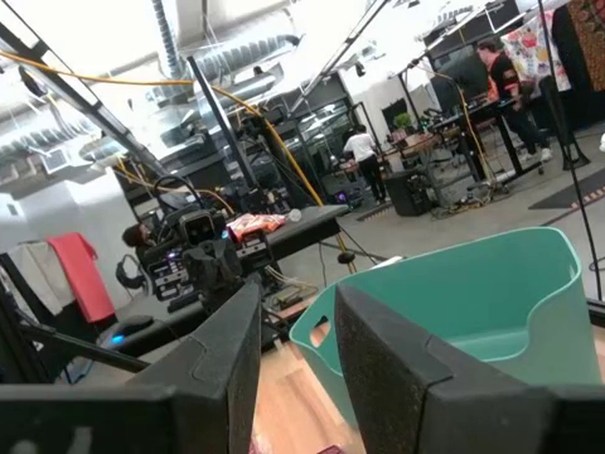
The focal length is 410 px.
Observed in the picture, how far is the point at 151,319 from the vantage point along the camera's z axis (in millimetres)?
1113

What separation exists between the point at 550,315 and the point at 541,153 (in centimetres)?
509.3

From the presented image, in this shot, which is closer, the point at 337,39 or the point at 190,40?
the point at 190,40

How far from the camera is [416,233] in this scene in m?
4.239

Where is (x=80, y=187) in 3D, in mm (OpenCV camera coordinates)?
(-2398, -429, 4168)

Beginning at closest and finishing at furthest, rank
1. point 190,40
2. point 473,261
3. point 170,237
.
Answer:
point 473,261, point 170,237, point 190,40

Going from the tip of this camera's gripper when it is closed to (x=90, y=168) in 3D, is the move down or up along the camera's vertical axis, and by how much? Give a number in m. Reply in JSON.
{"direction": "up", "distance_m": 0.656}

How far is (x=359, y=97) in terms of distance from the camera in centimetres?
526.5

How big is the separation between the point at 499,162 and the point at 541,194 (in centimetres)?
94.9

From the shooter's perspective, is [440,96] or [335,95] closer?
[440,96]

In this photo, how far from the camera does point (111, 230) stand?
4228mm

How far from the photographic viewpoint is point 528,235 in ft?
1.526

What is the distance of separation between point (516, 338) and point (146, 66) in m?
4.359

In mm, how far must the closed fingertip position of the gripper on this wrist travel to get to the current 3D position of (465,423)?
61

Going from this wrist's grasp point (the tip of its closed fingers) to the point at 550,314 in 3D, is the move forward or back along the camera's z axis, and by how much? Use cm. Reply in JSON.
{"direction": "forward", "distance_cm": 21.9}

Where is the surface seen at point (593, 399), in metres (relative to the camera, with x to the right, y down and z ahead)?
(0.025, 0.015, 0.037)

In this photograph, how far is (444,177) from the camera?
16.010ft

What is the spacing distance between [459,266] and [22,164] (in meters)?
4.409

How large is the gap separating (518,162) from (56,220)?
16.035 ft

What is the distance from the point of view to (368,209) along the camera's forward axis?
18.560ft

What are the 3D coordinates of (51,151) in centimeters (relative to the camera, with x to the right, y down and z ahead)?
(-255.8, -76.5, 390.1)

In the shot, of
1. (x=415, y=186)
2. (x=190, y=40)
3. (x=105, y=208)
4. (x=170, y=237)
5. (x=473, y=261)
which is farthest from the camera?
(x=415, y=186)

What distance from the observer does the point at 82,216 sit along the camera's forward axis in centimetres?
413.7

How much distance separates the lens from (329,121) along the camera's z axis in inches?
208.08

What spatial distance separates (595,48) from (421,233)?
2815 mm

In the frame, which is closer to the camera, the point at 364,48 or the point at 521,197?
the point at 521,197

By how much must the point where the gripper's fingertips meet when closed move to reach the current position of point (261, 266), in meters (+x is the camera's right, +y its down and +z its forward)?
(-0.066, 0.043, 0.531)
